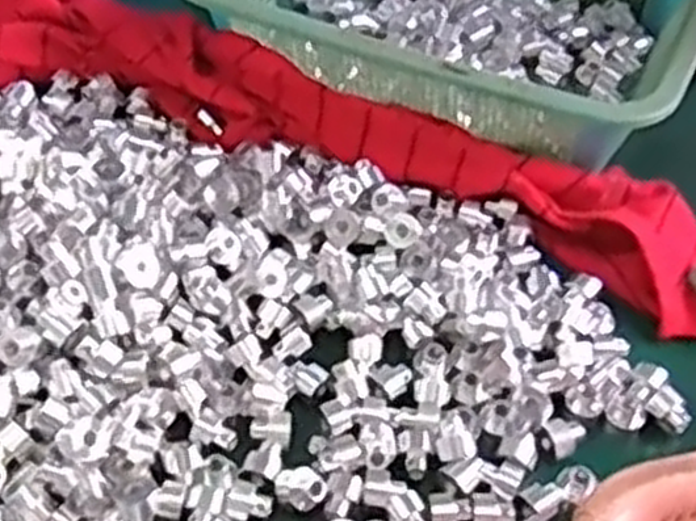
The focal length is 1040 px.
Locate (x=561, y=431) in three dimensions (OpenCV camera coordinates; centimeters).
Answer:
(9.0, 7.2, 43.9)

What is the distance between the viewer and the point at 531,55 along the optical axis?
1.933 feet

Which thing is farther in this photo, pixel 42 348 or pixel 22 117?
pixel 22 117

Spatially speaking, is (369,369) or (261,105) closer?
(369,369)

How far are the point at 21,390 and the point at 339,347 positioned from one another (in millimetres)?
137

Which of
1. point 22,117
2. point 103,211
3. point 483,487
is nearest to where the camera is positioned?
point 483,487

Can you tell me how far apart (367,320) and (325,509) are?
91 mm

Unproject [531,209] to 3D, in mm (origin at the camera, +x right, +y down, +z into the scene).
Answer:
(90, -25, 511)

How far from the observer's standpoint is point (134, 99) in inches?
22.22

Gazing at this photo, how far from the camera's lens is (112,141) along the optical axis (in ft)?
1.71

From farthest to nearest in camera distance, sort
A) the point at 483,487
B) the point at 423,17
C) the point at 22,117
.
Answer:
the point at 423,17
the point at 22,117
the point at 483,487

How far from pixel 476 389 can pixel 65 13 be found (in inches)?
12.36

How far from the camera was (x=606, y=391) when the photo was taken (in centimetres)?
45.6

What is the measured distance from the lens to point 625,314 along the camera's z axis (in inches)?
19.30

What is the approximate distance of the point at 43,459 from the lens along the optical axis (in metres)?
0.41

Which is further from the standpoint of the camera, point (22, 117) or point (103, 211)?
point (22, 117)

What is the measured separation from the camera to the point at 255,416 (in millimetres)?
435

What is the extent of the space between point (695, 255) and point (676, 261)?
15 millimetres

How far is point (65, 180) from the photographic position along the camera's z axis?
1.564 feet

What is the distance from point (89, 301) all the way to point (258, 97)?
150mm

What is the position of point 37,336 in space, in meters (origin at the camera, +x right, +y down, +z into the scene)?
(-0.131, 0.032, 0.435)

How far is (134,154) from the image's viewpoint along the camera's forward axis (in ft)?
1.70

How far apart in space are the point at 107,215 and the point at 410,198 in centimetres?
15.1
